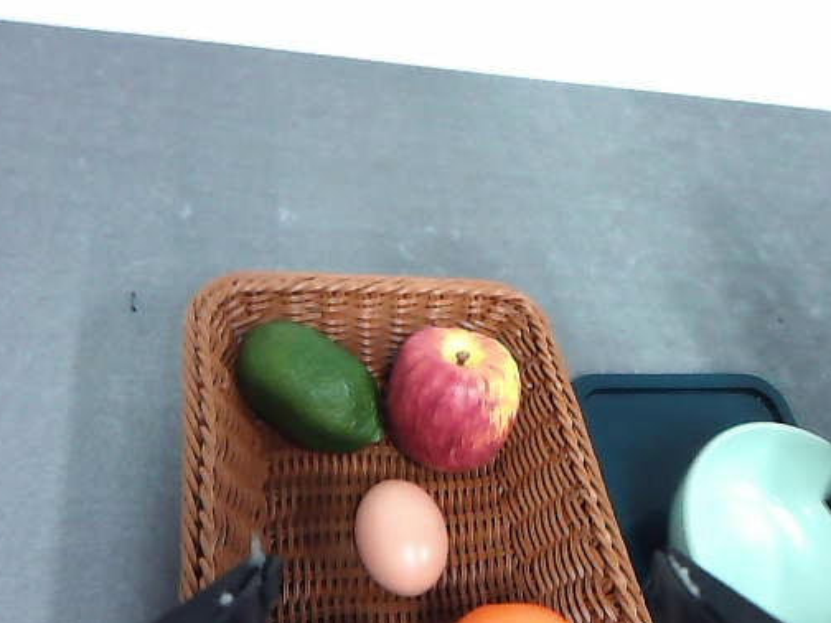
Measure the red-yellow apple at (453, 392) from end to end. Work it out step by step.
Physical size ≈ 7.4 cm
Opposite edges: (435, 468), (469, 332)
Size in the image = √((469 - 435)² + (468 - 332)²) = 140 px
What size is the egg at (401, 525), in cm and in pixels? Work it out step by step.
Physical size ≈ 5.5 cm
Opposite edges: (401, 480), (401, 594)
Size in the image = 594 - 480 = 114 px
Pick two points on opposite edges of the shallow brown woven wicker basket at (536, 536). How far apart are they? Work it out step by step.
Physical size ≈ 19.8 cm
Opposite edges: (182, 528), (618, 533)
Size in the image = √((618 - 182)² + (533 - 528)²) = 436 px
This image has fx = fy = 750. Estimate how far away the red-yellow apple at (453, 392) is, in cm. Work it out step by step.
Depth = focal length · physical size / size in the image = 750 · 7.4 / 140 = 39.6 cm
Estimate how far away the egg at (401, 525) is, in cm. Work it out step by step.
Depth = focal length · physical size / size in the image = 750 · 5.5 / 114 = 36.2 cm
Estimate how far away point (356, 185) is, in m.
0.559
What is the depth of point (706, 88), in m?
0.764
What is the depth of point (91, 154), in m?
0.512
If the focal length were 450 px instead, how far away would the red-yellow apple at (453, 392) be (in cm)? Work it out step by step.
Depth = focal length · physical size / size in the image = 450 · 7.4 / 140 = 23.8 cm
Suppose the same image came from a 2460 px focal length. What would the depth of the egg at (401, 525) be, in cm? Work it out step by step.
Depth = focal length · physical size / size in the image = 2460 · 5.5 / 114 = 118.7 cm
